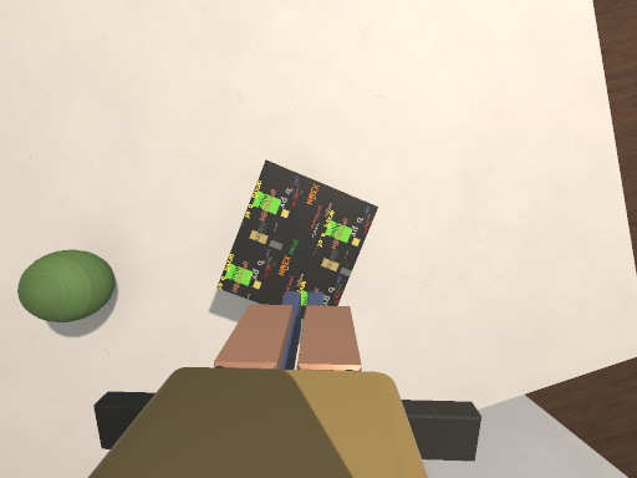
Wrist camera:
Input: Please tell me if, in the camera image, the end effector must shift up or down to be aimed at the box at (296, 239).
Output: up
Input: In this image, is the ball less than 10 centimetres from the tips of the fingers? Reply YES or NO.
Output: NO
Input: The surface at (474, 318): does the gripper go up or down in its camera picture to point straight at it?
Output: down
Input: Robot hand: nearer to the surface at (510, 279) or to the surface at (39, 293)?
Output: the surface at (39, 293)
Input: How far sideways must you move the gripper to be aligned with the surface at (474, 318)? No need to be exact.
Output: right 18 centimetres
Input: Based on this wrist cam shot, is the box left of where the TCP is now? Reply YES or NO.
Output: YES
